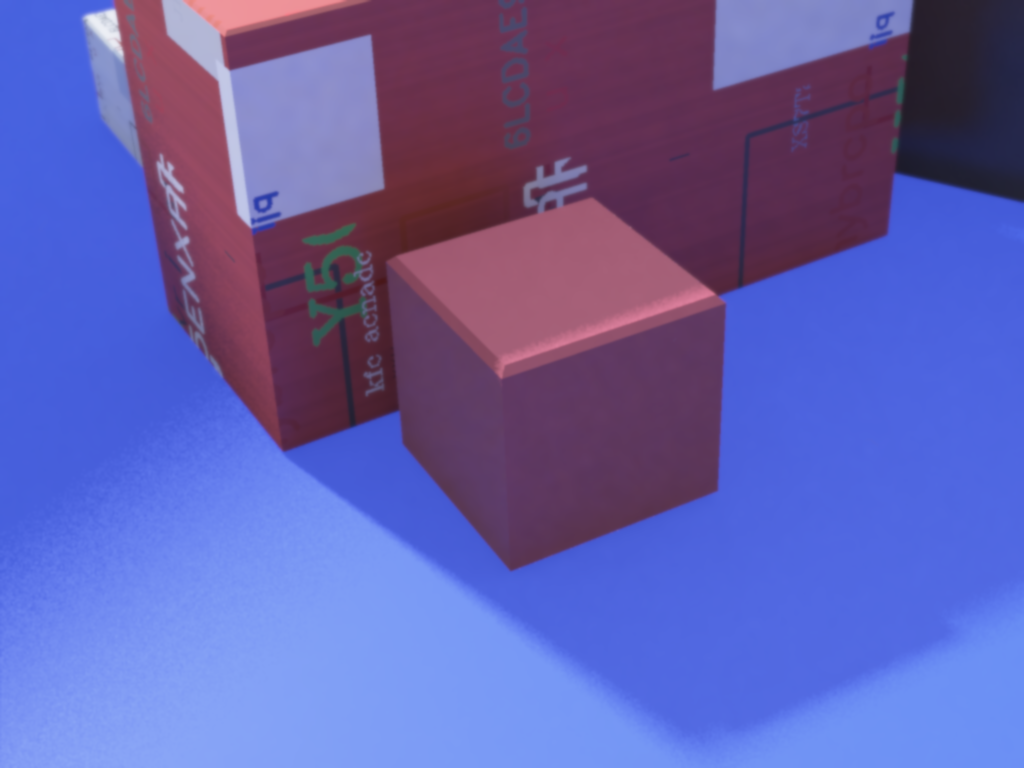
[INFO] depth to the spot at (x=671, y=235): 37.1 centimeters
[INFO] direct distance the spot at (x=275, y=615)–the block at (x=557, y=378): 6.7 centimeters
[INFO] the block at (x=557, y=378) depth (from camera): 29.3 centimeters
[INFO] the spot at (x=635, y=111) z distance from camera: 34.9 centimeters
[INFO] the spot at (x=1019, y=24) camera range: 39.8 centimeters
[INFO] closer to camera (the spot at (x=275, y=615) vs the spot at (x=720, y=65)): the spot at (x=275, y=615)
[INFO] d(the spot at (x=479, y=75), the spot at (x=1019, y=24)): 14.7 centimeters
